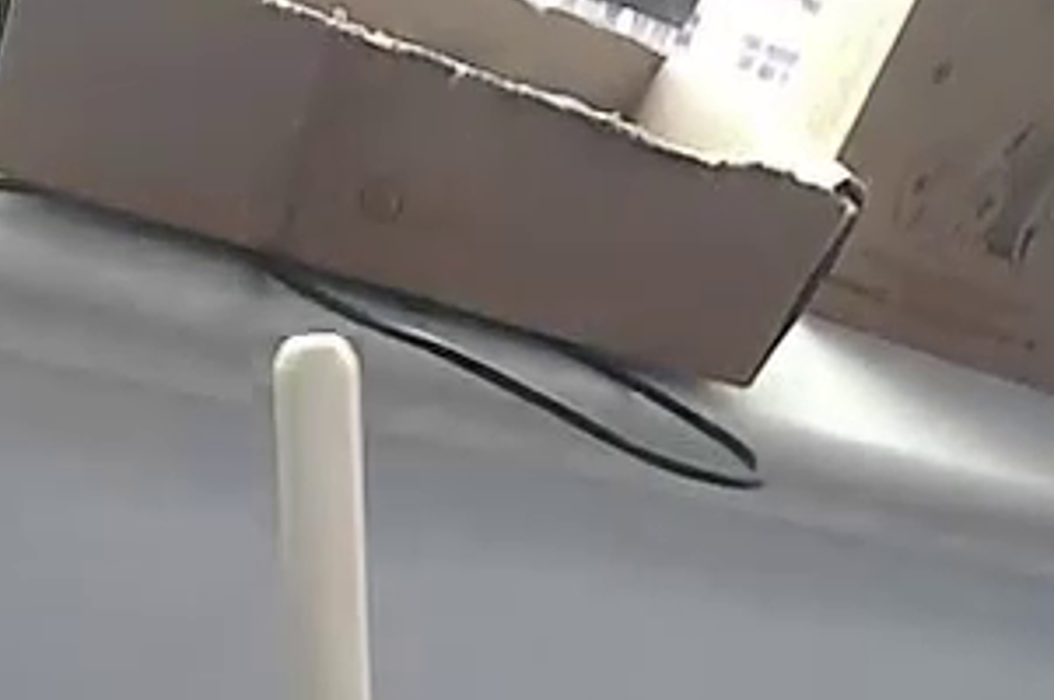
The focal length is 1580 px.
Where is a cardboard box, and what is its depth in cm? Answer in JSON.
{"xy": [180, 96], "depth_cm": 32.0}
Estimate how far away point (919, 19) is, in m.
0.417
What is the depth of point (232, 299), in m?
0.337
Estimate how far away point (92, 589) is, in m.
0.403
